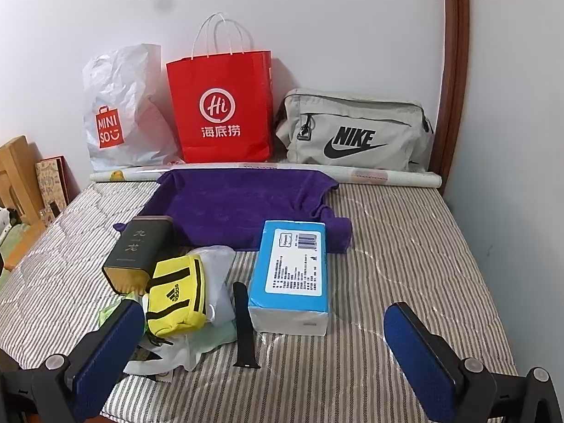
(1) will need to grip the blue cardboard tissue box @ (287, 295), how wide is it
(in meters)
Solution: About 0.088 meters
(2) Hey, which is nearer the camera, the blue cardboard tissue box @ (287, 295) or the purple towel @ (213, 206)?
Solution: The blue cardboard tissue box
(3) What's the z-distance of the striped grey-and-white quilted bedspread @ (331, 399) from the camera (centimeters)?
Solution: About 26.0 centimeters
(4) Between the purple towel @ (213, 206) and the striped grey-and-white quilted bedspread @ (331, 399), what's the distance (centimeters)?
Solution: About 40.5 centimeters
